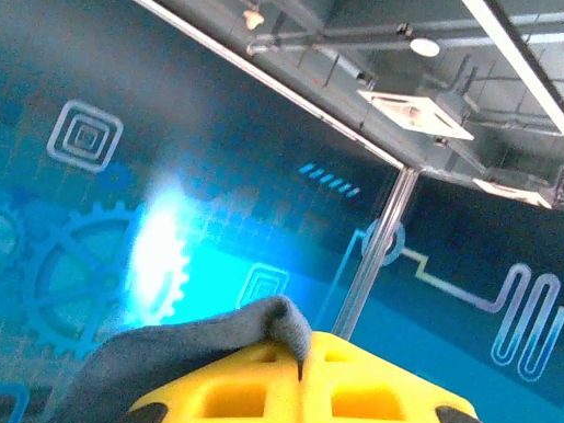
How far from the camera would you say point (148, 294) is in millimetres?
791

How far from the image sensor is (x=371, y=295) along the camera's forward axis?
1073 mm

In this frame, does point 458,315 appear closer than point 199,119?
No

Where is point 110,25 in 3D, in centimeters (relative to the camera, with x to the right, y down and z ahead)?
(-25.4, -27.5, 62.7)

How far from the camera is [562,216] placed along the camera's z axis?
0.793 m

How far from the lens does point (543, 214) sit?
2.685 ft

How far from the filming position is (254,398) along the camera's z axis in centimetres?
7.2

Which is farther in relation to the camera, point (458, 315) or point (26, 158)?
point (458, 315)

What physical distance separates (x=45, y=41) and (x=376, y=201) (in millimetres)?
766

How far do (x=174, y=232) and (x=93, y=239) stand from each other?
0.138 meters

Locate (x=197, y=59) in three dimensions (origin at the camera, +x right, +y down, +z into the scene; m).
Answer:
(-0.142, -0.255, 0.714)

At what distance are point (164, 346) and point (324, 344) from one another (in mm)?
32

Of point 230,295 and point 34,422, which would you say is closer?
point 34,422

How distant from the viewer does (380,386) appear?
0.070 metres

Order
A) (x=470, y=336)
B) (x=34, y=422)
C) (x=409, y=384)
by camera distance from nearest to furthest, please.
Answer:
(x=409, y=384), (x=34, y=422), (x=470, y=336)

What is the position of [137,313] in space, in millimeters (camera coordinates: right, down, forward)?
(-264, 187, 789)

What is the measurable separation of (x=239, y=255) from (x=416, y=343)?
17.50 inches

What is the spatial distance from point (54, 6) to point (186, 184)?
332 mm

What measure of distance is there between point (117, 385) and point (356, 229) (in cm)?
98.7

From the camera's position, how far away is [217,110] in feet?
2.499

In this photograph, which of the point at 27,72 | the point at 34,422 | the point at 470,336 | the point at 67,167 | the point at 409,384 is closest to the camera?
the point at 409,384

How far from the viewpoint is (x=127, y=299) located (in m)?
0.770

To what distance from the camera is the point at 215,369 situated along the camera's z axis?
2.95 inches
